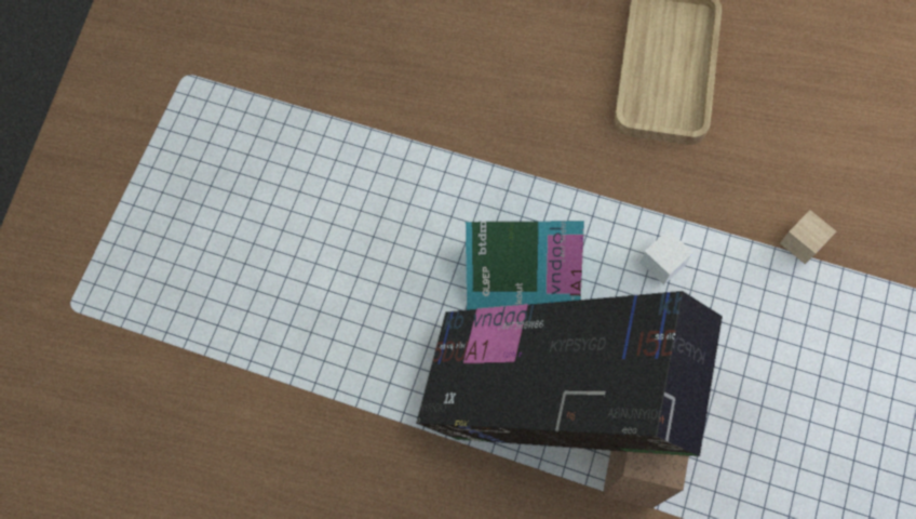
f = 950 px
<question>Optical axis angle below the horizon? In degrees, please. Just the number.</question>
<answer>70</answer>
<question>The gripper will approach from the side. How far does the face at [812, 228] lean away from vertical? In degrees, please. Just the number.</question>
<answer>90</answer>
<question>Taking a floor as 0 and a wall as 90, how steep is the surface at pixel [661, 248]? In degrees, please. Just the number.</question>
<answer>0</answer>
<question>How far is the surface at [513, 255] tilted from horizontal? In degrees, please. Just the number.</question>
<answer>47</answer>
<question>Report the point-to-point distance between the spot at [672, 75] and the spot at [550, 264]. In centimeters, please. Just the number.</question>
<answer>20.3</answer>
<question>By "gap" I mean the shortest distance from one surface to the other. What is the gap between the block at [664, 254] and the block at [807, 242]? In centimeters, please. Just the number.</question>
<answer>7.3</answer>
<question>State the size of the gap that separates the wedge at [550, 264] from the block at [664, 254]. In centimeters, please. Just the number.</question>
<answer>4.7</answer>
